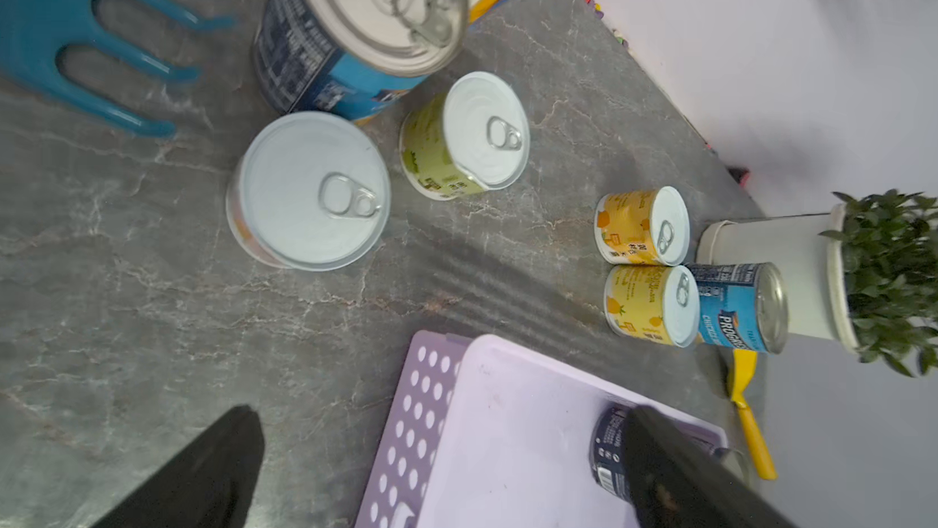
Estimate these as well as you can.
the tall cylindrical blue-labelled tin at [364, 20] L/R of the gripper: left
the tall cylindrical blue-labelled tin at [364, 20] forward offset from the fingertips along the tool axis: 11.5 cm
